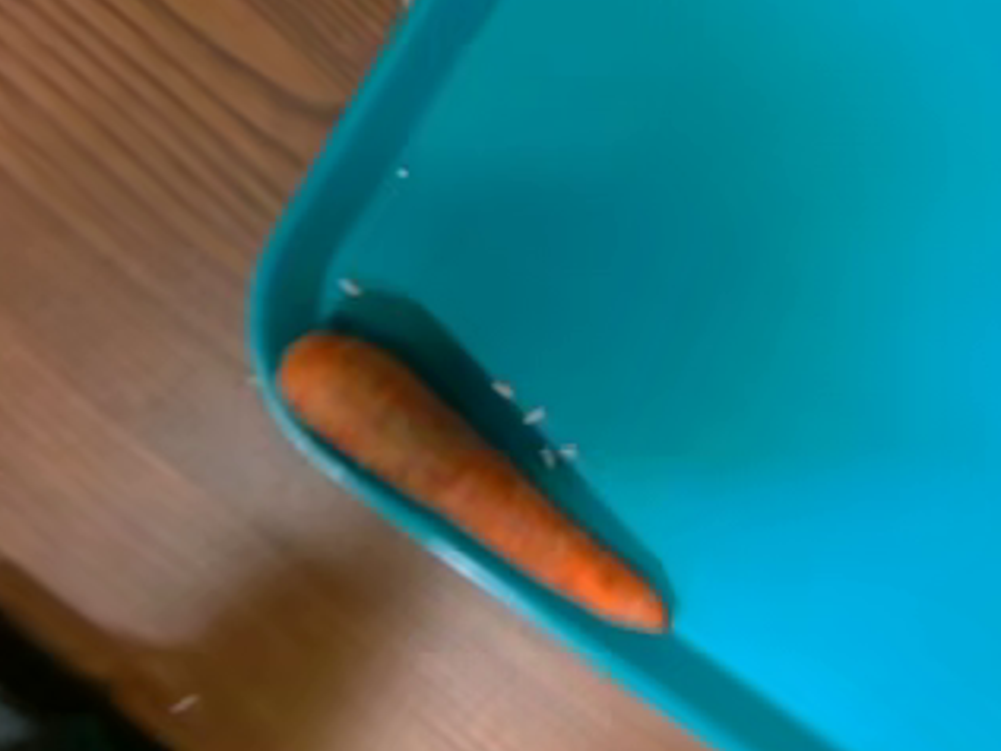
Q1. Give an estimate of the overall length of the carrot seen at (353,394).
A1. 0.127 m.

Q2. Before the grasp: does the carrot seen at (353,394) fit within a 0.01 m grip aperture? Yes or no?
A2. No.

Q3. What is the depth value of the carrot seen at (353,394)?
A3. 0.261 m.

